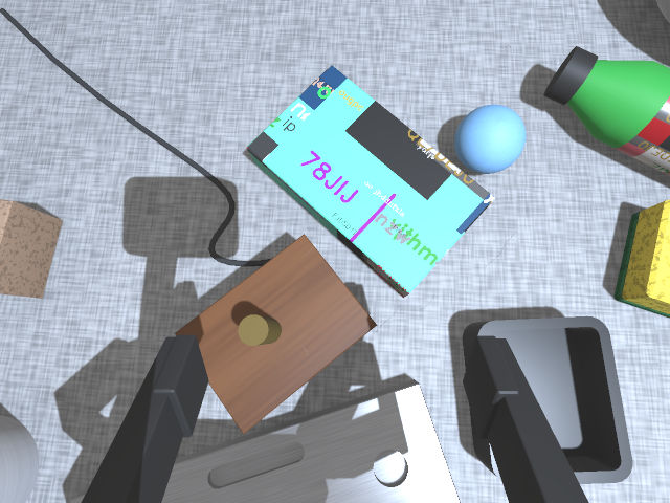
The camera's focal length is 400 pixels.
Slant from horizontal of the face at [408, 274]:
0°
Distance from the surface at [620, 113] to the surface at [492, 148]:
7.3 centimeters
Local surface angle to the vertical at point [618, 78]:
65°
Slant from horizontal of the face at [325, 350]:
0°
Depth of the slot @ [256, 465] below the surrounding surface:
0.4 centimeters
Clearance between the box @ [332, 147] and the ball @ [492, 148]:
0.9 centimeters
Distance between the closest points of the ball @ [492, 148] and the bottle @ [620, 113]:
2.7 centimeters
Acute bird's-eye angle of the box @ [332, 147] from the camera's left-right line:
43°
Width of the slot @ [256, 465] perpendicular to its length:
1.0 centimeters
